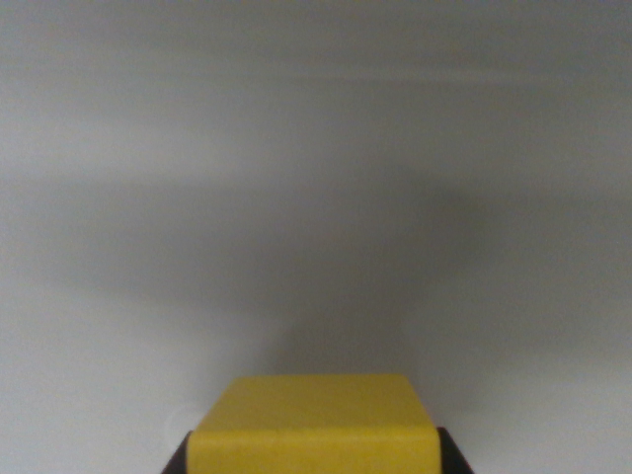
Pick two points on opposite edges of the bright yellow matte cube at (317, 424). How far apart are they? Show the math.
Real size: about 4.3 cm
Edges: (199, 424), (432, 424)
Size in pixels = 432 - 199 = 233 px
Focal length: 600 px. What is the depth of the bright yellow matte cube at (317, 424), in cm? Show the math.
Depth = focal length * real size / size in pixels = 600 * 4.3 / 233 = 11.1 cm
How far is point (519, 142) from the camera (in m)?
0.16
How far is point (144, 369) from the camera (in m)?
0.17
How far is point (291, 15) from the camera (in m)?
0.16
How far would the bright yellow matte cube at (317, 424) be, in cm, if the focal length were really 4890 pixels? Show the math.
Depth = focal length * real size / size in pixels = 4890 * 4.3 / 233 = 90.2 cm
